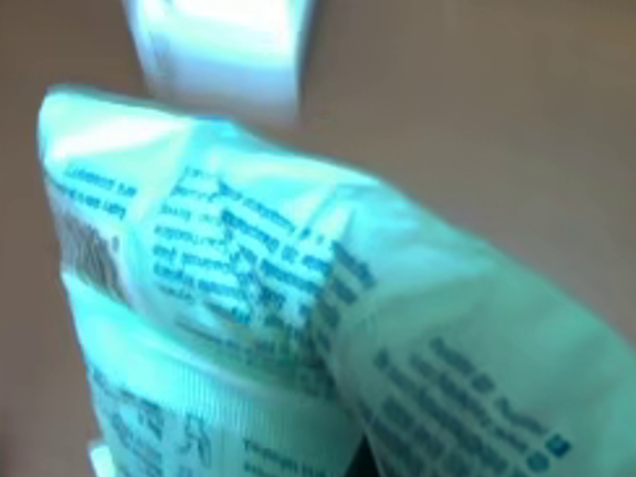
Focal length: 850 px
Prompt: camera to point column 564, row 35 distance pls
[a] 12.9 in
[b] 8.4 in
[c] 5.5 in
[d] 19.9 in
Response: d

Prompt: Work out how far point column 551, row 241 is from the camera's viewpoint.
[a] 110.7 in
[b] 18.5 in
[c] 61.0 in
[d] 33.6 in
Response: b

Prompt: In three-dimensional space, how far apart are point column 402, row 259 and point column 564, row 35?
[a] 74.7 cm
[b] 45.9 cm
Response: b

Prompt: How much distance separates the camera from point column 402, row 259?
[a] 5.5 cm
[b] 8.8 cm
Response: b

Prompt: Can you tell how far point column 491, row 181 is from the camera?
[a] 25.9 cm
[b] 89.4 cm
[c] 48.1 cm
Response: c

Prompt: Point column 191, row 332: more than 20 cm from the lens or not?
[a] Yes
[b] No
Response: b

